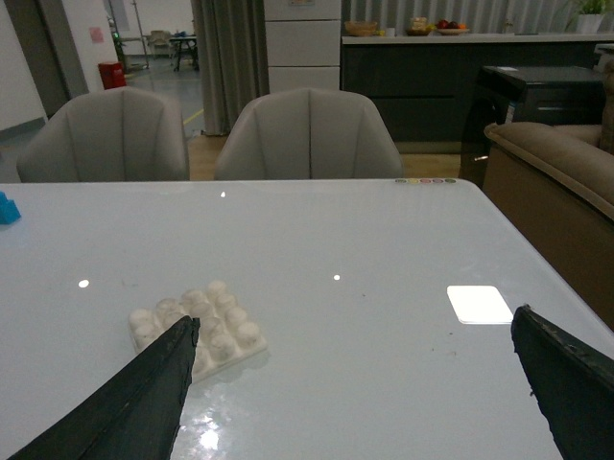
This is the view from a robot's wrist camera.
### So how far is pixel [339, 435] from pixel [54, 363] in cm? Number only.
31.7

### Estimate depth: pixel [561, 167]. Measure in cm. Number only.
121.9

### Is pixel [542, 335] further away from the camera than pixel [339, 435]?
no

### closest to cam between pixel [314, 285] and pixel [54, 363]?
pixel [54, 363]

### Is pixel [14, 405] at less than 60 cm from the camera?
yes

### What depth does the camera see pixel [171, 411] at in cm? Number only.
8.5

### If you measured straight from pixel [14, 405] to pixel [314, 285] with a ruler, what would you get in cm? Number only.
36.0

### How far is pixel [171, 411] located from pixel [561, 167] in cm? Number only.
144.0

